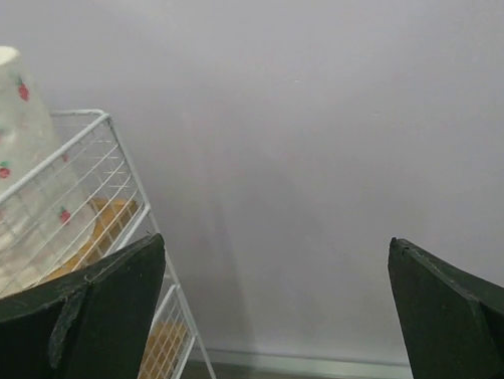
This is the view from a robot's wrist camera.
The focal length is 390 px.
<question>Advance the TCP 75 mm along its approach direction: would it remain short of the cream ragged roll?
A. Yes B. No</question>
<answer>B. No</answer>
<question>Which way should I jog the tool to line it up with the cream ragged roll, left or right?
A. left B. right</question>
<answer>A. left</answer>
